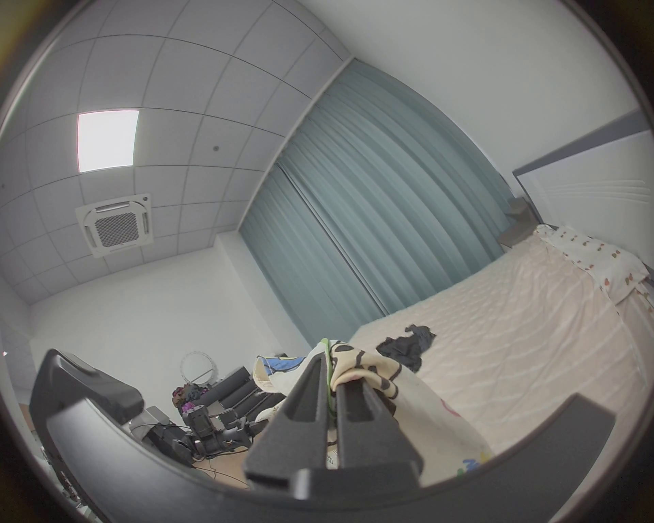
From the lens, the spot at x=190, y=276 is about 98.2 in away.
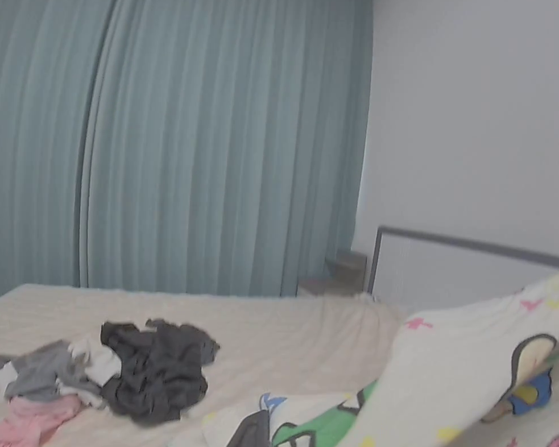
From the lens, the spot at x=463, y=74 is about 48.2 in away.
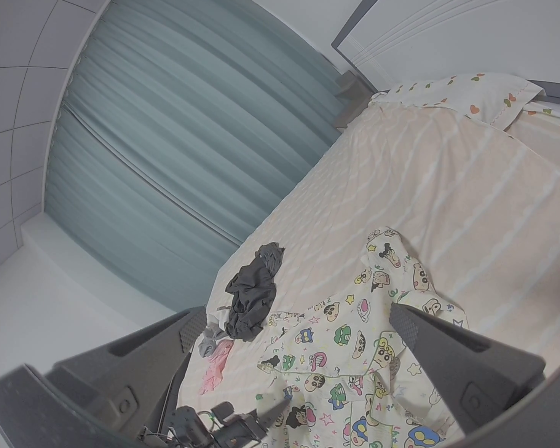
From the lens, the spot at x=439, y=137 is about 12.8 in away.
